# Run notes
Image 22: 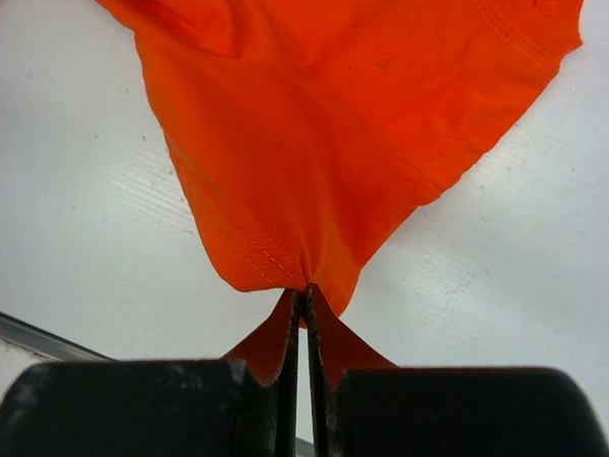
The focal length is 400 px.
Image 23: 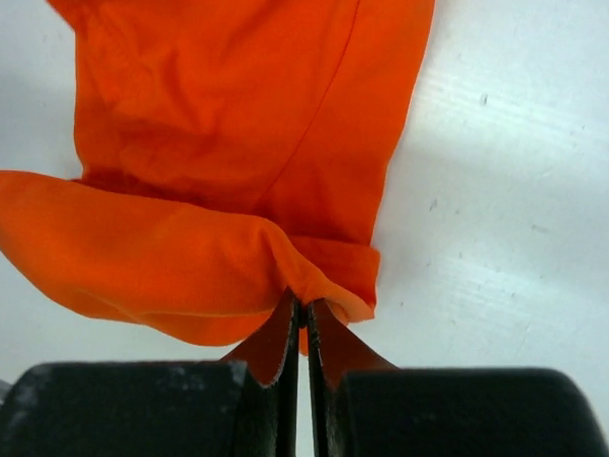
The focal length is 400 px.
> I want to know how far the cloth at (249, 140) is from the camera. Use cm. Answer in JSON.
{"value_cm": 23.9}
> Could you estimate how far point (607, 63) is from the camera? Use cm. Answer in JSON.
{"value_cm": 20.4}
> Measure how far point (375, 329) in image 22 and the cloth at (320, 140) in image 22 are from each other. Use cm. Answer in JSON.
{"value_cm": 13.8}
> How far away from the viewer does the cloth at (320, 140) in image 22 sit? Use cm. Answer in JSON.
{"value_cm": 23.8}
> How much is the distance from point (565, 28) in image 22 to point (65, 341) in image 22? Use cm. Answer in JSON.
{"value_cm": 40.9}
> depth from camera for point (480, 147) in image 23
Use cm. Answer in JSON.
{"value_cm": 22.6}
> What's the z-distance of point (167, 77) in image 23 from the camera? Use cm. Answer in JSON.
{"value_cm": 24.1}
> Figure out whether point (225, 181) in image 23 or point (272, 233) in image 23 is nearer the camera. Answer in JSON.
{"value": "point (272, 233) in image 23"}
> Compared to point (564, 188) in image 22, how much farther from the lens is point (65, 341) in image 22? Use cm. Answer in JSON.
{"value_cm": 6.7}
